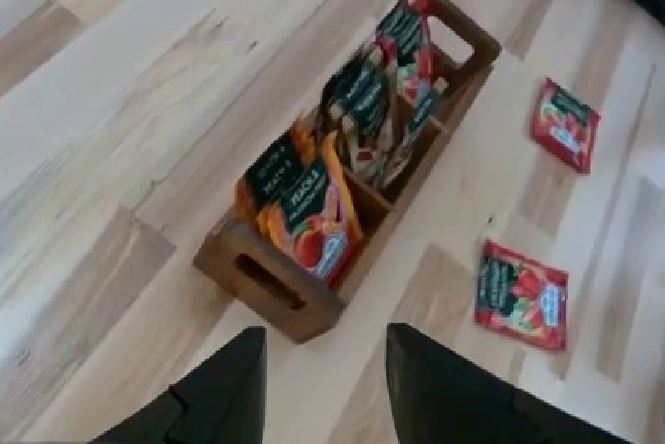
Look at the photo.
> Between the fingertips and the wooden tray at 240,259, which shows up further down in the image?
The fingertips are further down in the image.
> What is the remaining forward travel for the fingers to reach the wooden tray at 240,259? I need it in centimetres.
15.2 centimetres in the pointing direction.
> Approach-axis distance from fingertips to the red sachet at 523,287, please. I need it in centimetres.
23.8 centimetres in the pointing direction.
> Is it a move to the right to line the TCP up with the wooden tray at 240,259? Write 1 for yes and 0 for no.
0
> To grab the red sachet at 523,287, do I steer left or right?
Should be right.
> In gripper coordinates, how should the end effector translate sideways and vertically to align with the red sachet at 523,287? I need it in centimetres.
You'd move 16.0 centimetres right and 8.6 centimetres down.
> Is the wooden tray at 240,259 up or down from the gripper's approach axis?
It's down.
